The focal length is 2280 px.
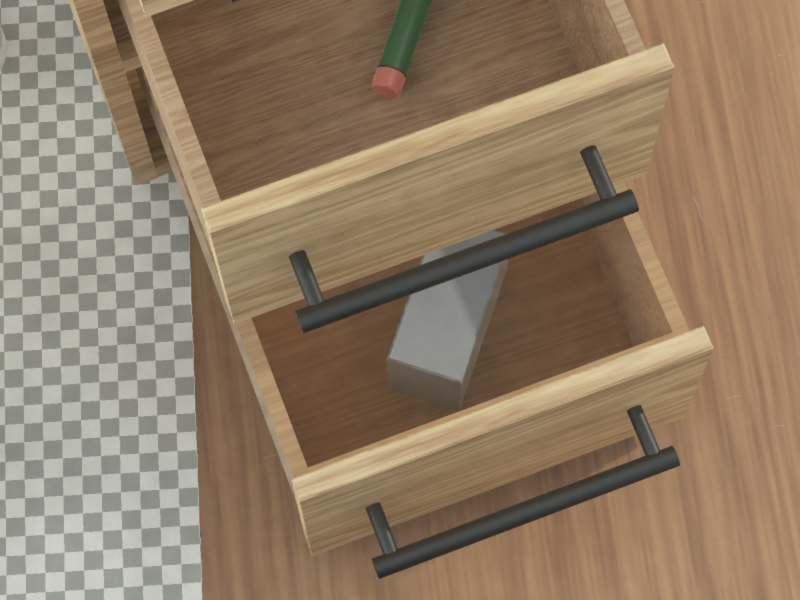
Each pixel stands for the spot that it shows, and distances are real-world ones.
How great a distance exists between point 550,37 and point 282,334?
22.8cm

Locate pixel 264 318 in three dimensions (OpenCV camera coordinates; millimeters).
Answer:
(-73, 10, 1226)

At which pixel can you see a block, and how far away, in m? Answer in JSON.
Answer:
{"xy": [444, 331], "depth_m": 1.162}

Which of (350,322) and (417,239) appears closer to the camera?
(417,239)

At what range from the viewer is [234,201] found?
95.5 centimetres

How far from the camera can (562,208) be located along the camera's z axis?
4.079 feet

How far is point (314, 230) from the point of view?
99.5 cm

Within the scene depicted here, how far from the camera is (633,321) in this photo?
1197 millimetres

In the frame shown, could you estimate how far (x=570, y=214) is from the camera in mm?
1015

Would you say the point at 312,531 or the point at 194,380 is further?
the point at 194,380

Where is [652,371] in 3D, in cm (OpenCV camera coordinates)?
(12.0, 3.4, 108.4)

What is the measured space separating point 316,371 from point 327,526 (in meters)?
0.11

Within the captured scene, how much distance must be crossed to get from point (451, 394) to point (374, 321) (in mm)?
70

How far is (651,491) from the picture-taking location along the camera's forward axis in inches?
47.75

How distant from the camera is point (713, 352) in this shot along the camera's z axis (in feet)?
4.05

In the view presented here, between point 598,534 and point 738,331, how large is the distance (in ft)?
0.45

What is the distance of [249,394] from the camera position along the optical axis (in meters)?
1.23

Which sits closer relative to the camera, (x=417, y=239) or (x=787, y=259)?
(x=417, y=239)
